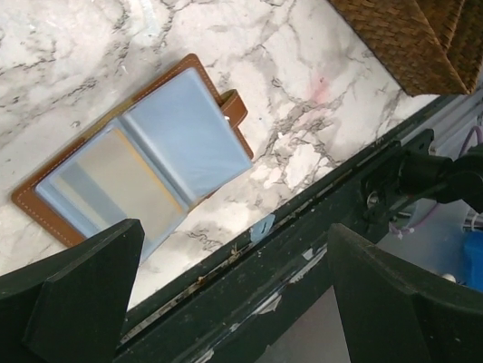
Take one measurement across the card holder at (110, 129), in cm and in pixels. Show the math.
True size ≈ 9.6 cm
Opposite edges: (101, 118), (183, 217)
Size in pixels = √((183 − 101)² + (217 − 118)²) = 129 px
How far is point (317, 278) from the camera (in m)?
0.444
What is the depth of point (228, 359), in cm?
36.8
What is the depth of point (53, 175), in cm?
21.9
